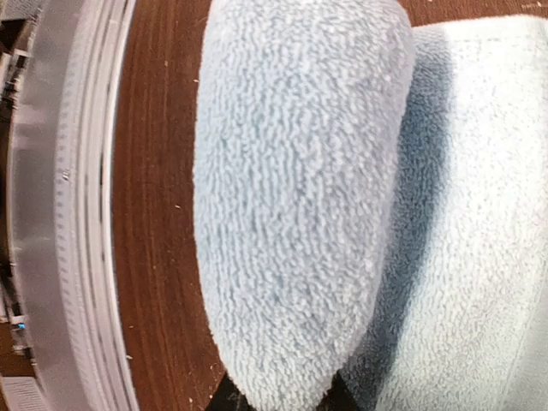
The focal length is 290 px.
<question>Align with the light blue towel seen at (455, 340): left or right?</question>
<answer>right</answer>
